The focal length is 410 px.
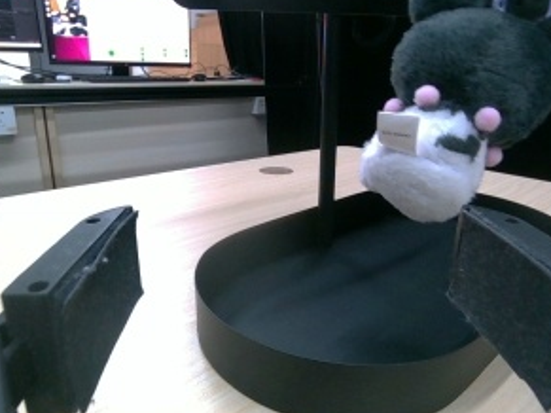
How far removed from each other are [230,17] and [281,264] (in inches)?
67.68

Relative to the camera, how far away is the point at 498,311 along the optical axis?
0.276 ft

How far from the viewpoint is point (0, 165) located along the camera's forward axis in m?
1.22

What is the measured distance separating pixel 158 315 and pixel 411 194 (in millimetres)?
156

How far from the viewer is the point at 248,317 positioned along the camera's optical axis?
23.5 centimetres

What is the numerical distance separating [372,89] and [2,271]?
3.940 ft

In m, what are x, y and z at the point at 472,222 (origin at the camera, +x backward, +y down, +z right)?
(-0.092, 0.004, 0.043)

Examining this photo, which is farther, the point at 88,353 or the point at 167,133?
the point at 167,133

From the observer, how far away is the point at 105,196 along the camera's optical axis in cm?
45.5

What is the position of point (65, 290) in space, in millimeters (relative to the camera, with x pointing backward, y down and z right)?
(-65, 14, -34)

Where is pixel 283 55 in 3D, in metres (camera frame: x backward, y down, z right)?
(-1.597, -0.586, 0.027)

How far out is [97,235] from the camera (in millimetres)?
80

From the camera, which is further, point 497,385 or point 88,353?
point 497,385

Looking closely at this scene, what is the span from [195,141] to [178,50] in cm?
42.8

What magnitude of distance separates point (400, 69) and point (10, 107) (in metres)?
1.31

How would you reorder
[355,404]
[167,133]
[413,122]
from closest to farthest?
[355,404] < [413,122] < [167,133]

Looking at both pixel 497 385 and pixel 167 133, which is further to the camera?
pixel 167 133

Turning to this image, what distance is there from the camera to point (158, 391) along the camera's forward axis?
0.18 metres

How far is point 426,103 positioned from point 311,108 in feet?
4.85

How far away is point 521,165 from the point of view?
98.9cm

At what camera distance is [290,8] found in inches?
10.27

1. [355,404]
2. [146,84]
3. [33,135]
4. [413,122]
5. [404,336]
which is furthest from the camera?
[146,84]

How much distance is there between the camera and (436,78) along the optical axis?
0.19m
